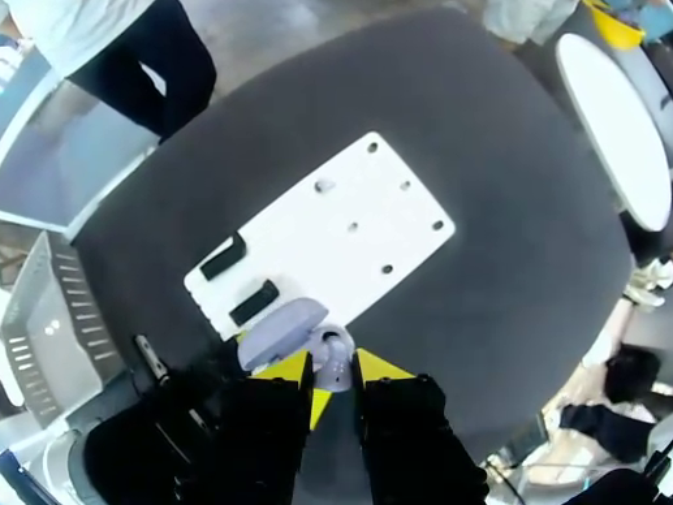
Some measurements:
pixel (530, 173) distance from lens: 12.8in.
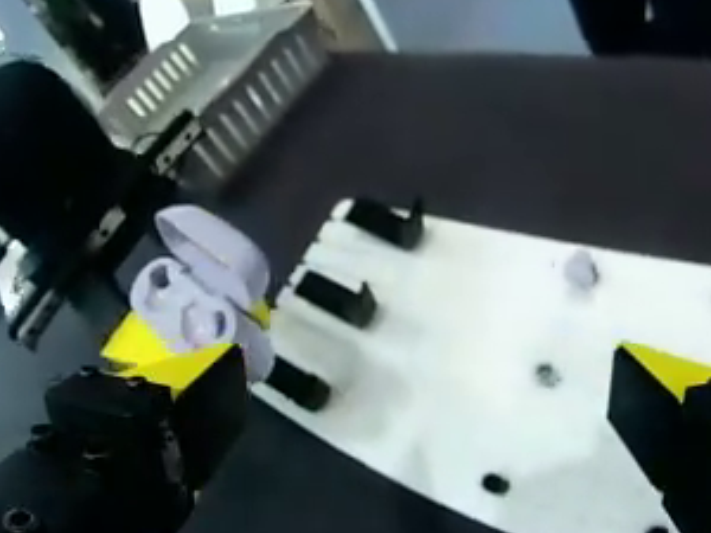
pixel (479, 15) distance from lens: 65.8in.
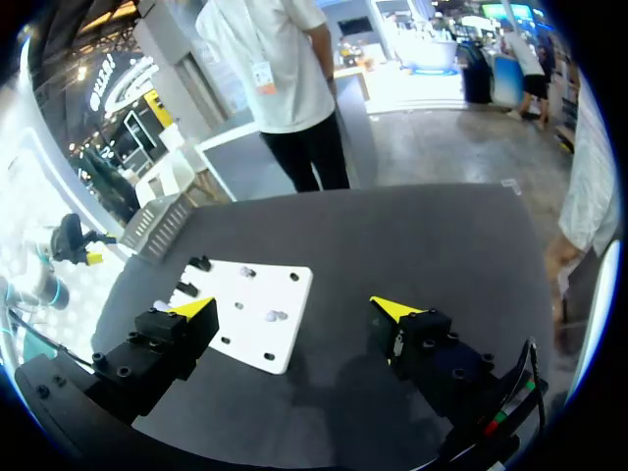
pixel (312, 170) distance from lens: 39.1in.
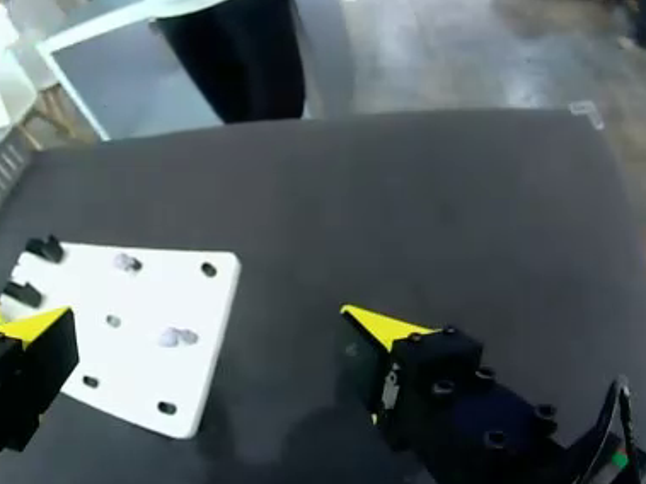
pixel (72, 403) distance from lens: 9.6in.
